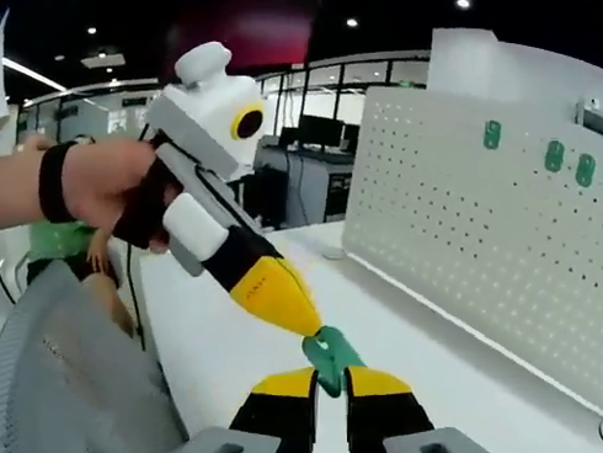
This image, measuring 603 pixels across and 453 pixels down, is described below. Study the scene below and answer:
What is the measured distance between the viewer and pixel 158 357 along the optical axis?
26.9 centimetres

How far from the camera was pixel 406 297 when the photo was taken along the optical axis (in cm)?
44.0

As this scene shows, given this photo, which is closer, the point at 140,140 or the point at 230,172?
the point at 140,140

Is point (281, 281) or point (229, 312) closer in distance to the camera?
point (281, 281)

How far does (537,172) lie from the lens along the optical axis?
0.239 meters

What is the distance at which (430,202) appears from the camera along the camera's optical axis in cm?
39.8

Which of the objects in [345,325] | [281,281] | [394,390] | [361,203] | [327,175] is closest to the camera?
[394,390]

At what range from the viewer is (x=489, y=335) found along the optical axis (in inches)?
12.48

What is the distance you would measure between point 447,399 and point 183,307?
39.5 centimetres

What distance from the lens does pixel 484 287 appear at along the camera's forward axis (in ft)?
1.068

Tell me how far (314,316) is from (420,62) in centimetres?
406.6

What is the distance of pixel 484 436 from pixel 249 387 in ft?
0.939

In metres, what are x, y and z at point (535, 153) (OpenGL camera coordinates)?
(0.312, 0.110, -0.236)

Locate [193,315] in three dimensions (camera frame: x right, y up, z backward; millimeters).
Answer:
(-164, -129, -350)

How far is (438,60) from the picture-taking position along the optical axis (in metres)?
2.125

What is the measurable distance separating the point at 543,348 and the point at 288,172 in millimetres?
2532

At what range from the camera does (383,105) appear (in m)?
0.443

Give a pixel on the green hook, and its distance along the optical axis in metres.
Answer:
[332, 358], 0.118 metres
